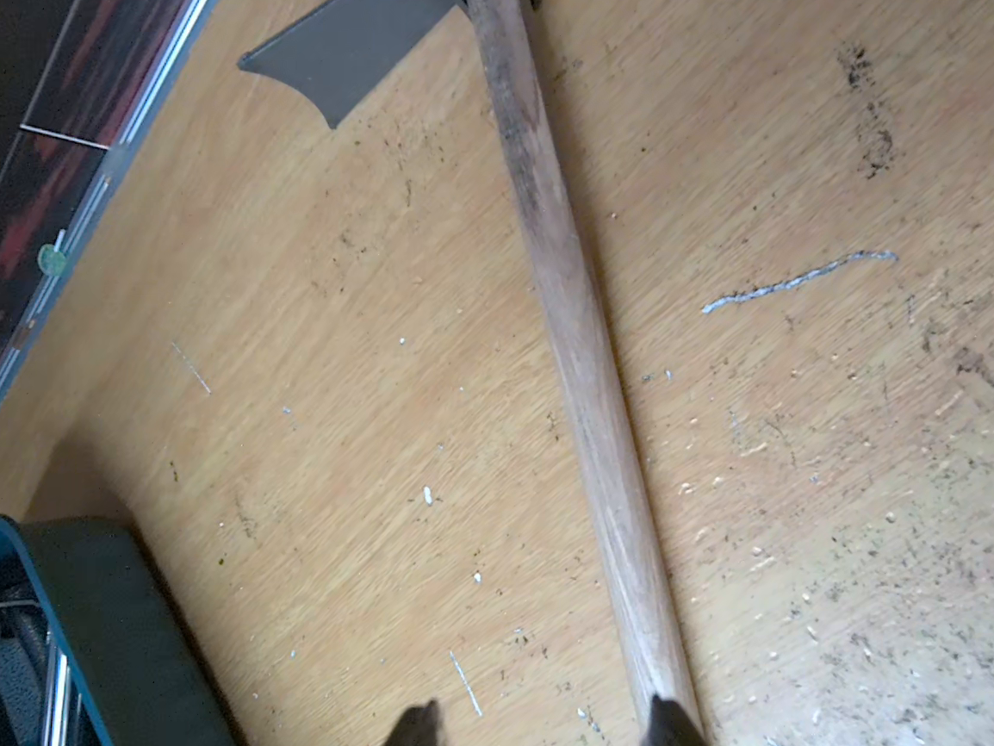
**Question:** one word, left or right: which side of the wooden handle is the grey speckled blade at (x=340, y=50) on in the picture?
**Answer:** left

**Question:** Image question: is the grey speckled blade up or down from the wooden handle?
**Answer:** up

